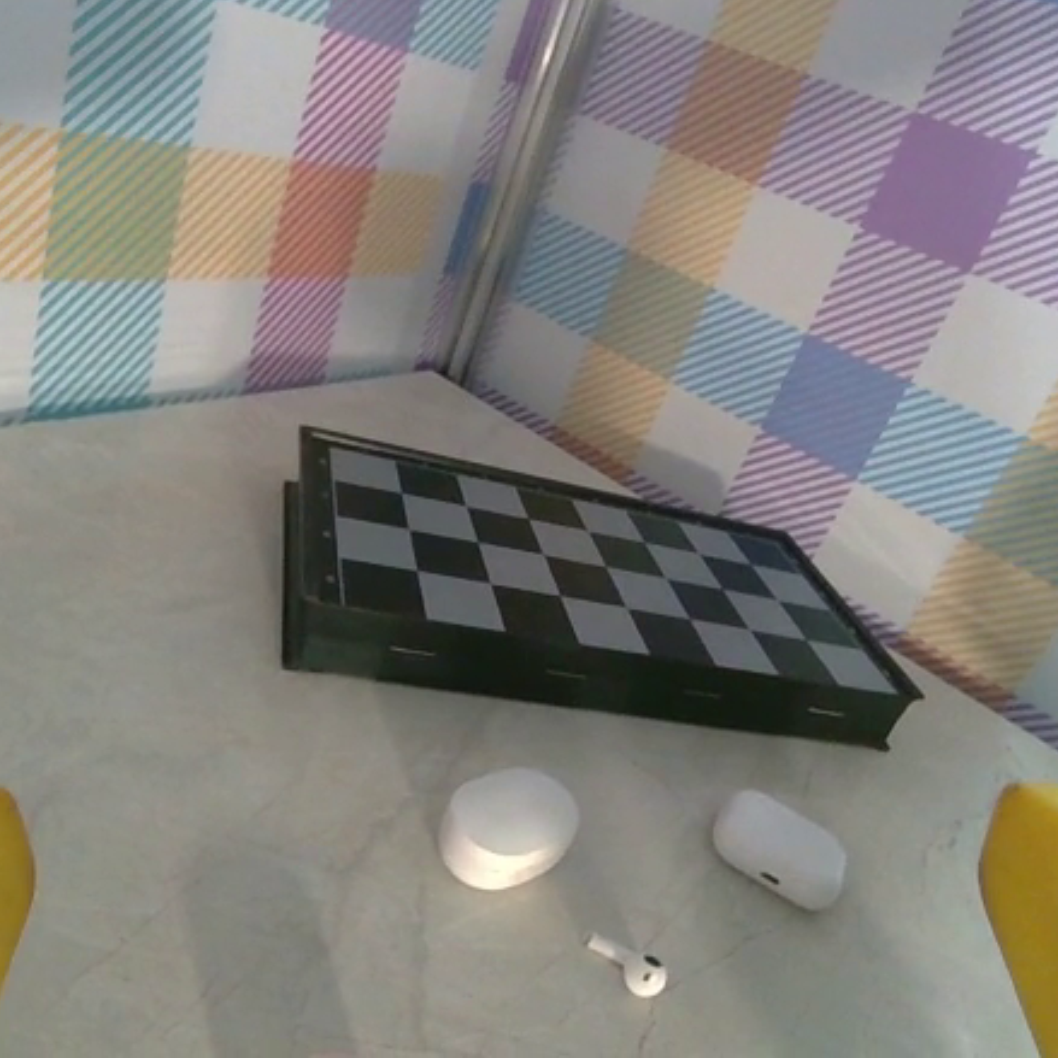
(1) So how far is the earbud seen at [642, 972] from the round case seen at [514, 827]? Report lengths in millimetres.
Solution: around 68 mm
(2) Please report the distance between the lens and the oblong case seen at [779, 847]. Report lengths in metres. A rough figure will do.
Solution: around 0.42 m
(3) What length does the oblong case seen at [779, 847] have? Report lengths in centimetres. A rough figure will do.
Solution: around 6 cm
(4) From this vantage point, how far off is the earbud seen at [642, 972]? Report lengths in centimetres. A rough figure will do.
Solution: around 34 cm
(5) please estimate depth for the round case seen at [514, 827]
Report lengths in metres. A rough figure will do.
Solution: around 0.37 m
